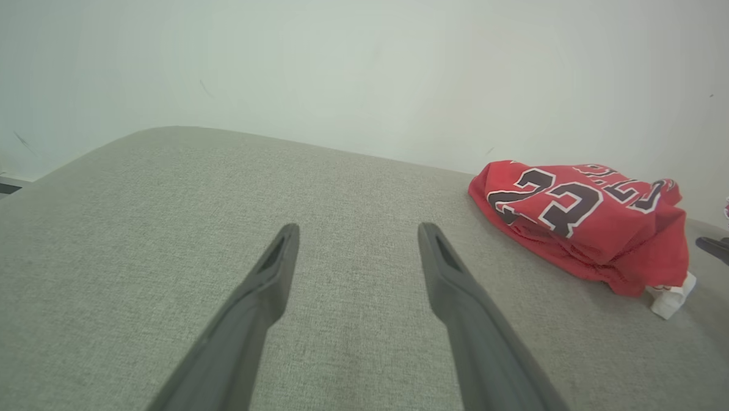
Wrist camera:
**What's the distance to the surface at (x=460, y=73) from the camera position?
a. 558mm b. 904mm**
a

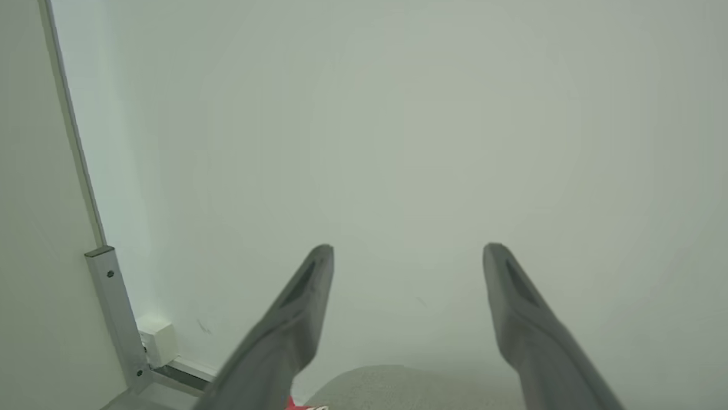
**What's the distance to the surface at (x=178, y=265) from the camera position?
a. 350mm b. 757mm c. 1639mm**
b

